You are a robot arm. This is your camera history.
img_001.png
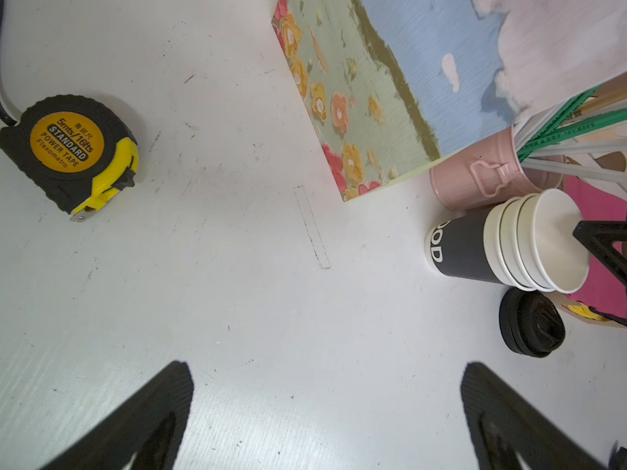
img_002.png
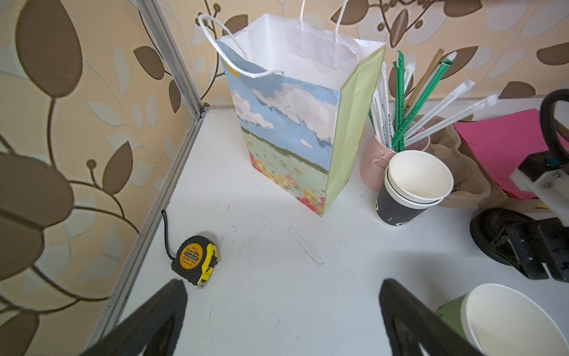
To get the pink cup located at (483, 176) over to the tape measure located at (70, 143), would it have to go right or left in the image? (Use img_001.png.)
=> left
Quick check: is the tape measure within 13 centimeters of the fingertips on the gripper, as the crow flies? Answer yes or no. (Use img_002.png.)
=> No
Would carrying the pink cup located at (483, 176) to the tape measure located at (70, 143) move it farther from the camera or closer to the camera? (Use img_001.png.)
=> closer
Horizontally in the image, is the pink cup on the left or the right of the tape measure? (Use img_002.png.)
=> right
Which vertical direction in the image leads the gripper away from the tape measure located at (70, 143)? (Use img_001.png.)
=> down
